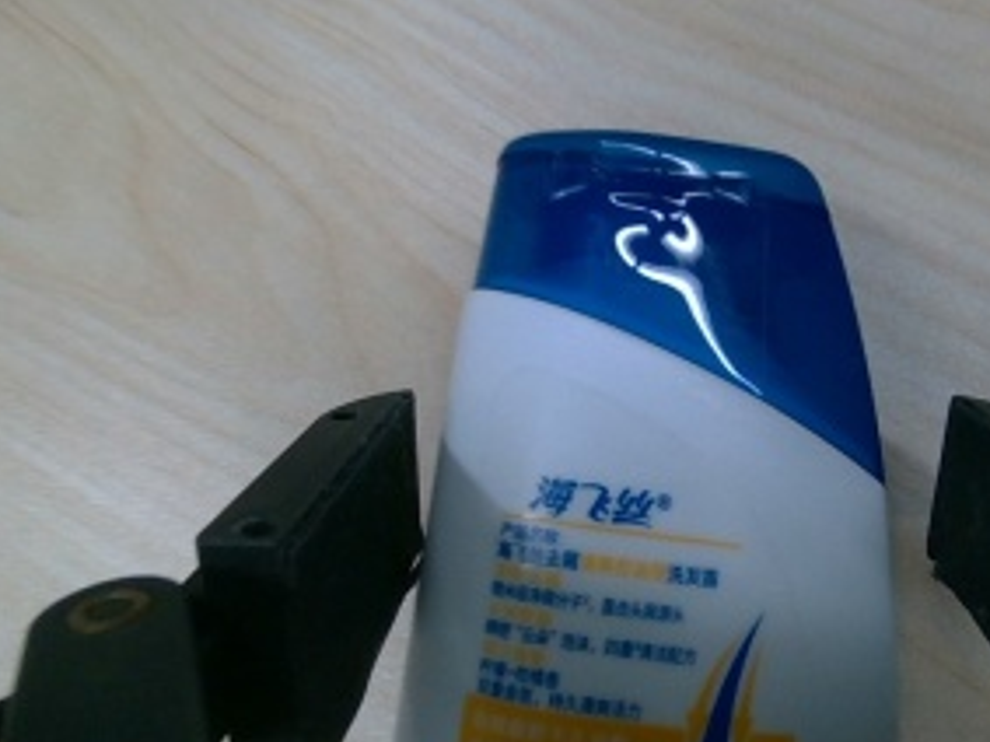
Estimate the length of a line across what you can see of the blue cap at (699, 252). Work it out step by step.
Actual span ≈ 4.7 cm
Edges: (502, 157), (855, 327)
Span in the image = sqrt((855 - 502)^2 + (327 - 157)^2) = 392 px
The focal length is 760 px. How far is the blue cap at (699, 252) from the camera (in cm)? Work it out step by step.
Distance = focal length * actual span / span in the image = 760 * 4.7 / 392 = 9.1 cm
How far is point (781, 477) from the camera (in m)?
0.08
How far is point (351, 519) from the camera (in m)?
0.07
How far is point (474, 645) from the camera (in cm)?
8.0
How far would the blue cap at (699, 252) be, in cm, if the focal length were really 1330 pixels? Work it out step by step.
Distance = focal length * actual span / span in the image = 1330 * 4.7 / 392 = 15.9 cm
